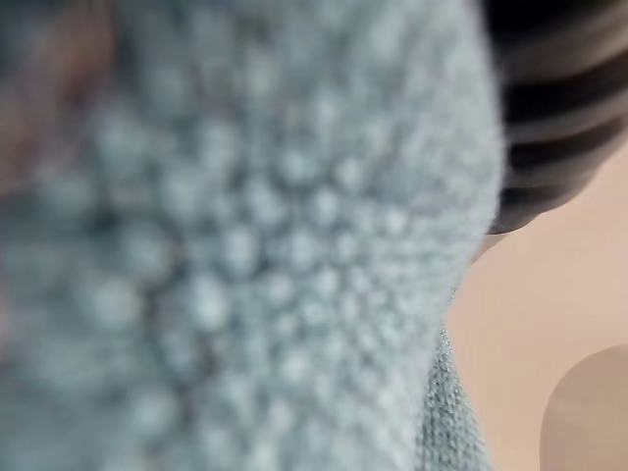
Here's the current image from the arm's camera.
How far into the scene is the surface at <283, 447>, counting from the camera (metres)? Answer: That's 0.036m.
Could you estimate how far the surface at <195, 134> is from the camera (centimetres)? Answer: Roughly 3.5cm from the viewpoint.
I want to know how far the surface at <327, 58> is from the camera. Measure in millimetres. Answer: Maybe 37mm.
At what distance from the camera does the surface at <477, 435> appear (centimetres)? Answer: The surface at <477, 435> sits about 6.0cm away.
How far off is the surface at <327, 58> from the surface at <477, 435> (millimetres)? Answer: Close to 72mm.
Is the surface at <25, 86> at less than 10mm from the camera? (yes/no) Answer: No
